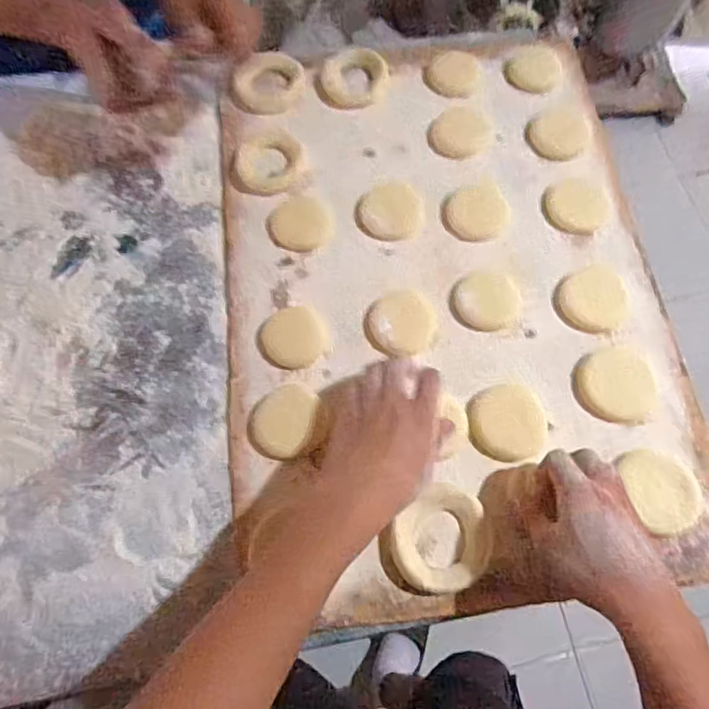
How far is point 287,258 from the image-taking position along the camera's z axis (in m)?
0.525

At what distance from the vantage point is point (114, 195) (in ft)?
1.829

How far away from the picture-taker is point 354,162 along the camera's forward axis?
56.0 cm

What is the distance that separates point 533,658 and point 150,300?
0.915 m

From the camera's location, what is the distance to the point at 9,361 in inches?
19.14

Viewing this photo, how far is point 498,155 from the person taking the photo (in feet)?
1.854

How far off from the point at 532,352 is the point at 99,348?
407 millimetres

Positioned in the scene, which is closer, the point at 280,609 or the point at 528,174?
the point at 280,609

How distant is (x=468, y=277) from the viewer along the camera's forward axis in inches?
20.38

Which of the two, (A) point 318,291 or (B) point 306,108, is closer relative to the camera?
(A) point 318,291

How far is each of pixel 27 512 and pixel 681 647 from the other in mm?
490

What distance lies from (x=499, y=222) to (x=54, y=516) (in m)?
0.493

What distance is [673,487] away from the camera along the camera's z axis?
0.443 m

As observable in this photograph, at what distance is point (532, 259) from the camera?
52.1 centimetres

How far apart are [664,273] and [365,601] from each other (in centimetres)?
181.1

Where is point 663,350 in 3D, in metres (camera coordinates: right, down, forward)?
(0.286, -0.004, 0.487)

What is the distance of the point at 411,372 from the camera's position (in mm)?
428

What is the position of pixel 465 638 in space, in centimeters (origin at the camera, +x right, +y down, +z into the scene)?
(21.5, 55.0, 102.0)

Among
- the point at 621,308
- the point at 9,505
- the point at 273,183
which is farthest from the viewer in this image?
the point at 273,183

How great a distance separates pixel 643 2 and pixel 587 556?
1662 mm

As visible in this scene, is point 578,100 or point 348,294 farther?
point 578,100

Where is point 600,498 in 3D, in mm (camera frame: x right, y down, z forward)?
(170, 100, 365)

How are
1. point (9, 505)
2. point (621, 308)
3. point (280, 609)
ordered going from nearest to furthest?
point (280, 609)
point (9, 505)
point (621, 308)
